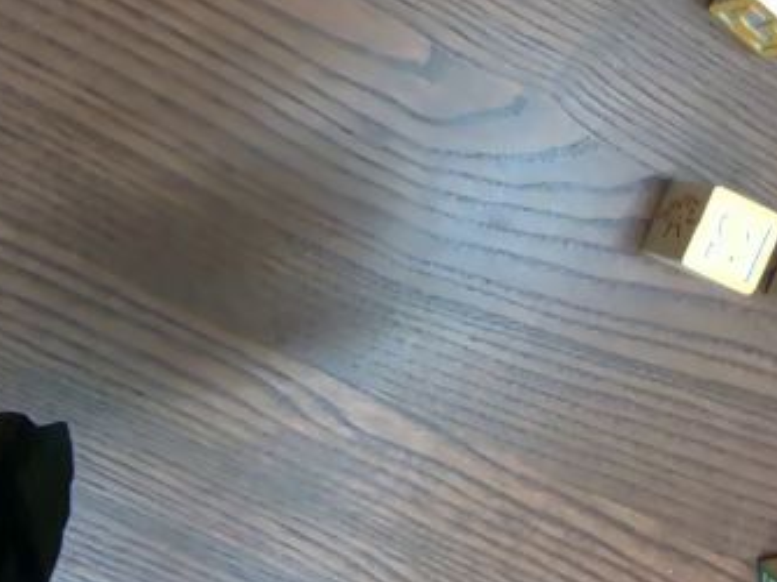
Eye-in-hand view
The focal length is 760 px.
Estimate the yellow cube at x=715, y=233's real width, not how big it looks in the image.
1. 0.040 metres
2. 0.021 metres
1. 0.040 metres
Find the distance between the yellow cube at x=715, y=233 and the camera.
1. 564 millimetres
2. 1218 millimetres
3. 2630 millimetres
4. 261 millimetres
4. 261 millimetres
